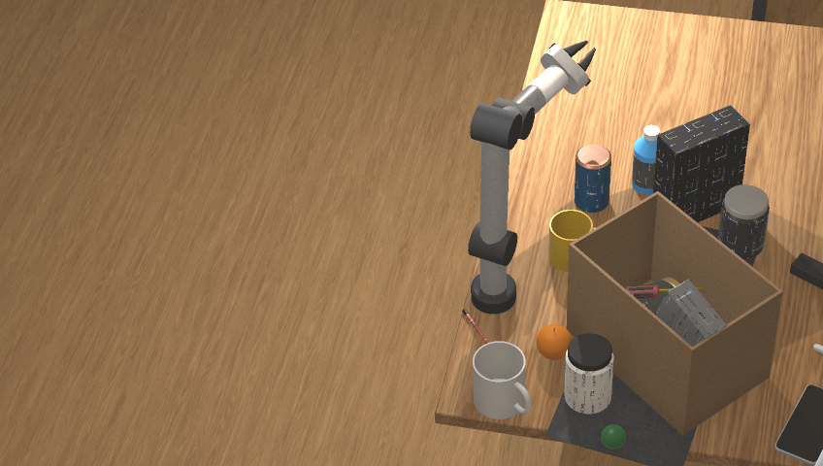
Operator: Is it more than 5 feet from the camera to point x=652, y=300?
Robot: Yes.
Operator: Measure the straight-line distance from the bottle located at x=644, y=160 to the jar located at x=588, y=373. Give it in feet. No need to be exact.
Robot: 2
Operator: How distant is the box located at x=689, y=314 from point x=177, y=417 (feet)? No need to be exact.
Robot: 5
